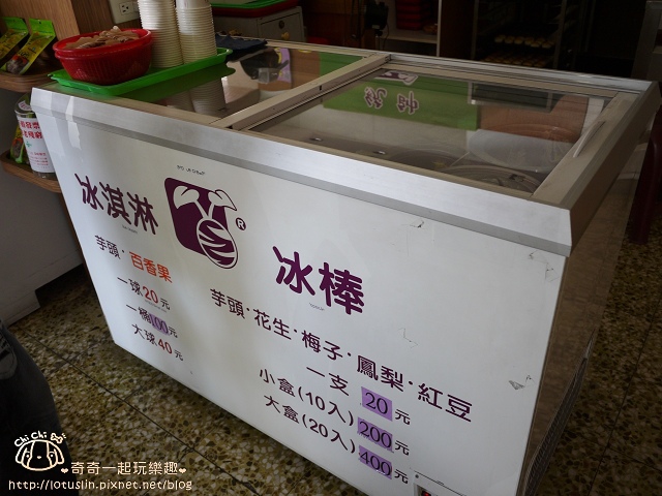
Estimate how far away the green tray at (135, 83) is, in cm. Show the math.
Edge pixels: (51, 79), (231, 54)
Real size ≈ 45.4 cm
Size in the image = √((231 − 51)² + (79 − 54)²) = 182 px
Focal length ≈ 540 px
Depth = focal length × real size / size in the image = 540 × 45.4 / 182 = 134.7 cm
